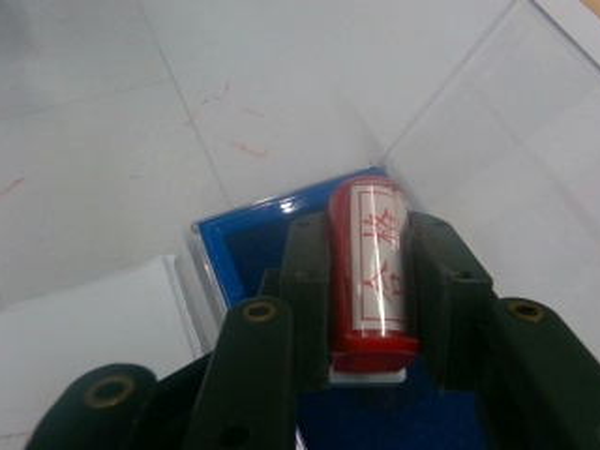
In this picture, how far from the camera is the surface at (x=394, y=394)?
Its depth is about 13.7cm.
In this picture, how far from the camera is the surface at (x=520, y=308)?
Its depth is about 6.8cm.
In this picture, how far from the camera is the surface at (x=231, y=30)?
Its depth is about 23.9cm.
In this picture, how far from the camera is the surface at (x=224, y=344)?
Its depth is about 6.2cm.
In this picture, how far from the camera is the surface at (x=10, y=27)?
Its depth is about 22.5cm.
In this picture, how far from the camera is the surface at (x=452, y=21)?
Its depth is about 26.1cm.
